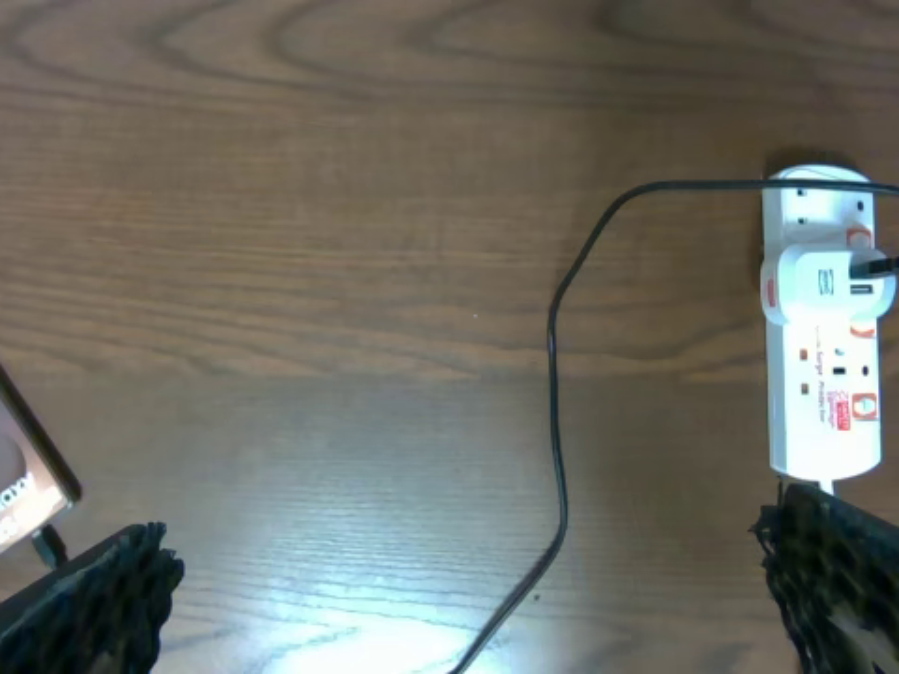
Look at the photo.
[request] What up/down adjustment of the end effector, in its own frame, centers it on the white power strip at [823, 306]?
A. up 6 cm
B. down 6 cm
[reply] B
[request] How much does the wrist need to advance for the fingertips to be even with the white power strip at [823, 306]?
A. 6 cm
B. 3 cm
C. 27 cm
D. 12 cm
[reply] C
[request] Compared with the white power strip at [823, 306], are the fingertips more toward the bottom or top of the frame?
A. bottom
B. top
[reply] A
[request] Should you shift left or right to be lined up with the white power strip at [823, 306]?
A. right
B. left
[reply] A
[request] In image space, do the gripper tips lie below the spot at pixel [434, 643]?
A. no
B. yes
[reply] A
